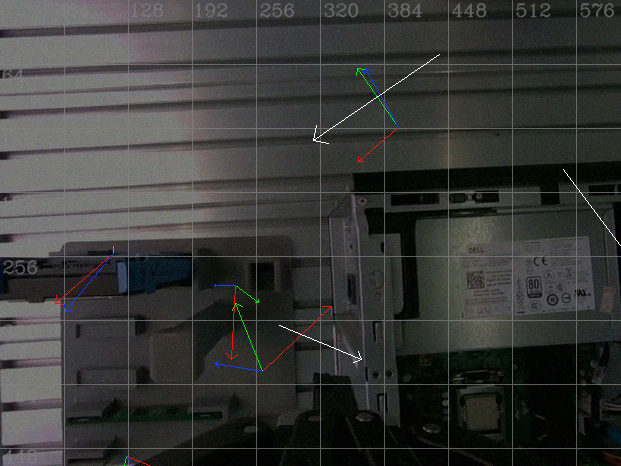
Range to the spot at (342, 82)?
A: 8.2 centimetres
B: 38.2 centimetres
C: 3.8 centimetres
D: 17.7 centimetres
B
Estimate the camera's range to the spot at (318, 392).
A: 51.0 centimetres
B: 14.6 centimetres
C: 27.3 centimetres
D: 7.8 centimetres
B
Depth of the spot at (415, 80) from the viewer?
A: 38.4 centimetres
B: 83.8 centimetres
A
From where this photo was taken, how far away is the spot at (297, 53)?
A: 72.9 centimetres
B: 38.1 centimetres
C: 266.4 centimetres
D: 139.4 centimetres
B
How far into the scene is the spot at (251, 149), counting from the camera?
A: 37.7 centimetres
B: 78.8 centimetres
A
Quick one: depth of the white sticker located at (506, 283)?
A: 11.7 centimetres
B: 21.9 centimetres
B
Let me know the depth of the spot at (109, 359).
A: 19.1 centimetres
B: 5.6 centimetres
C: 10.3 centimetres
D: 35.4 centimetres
D
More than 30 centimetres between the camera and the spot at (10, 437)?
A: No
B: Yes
B
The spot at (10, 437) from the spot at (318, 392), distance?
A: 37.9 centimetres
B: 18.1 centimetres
A
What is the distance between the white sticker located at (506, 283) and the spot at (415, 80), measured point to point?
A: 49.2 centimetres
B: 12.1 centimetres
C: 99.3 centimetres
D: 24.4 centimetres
D
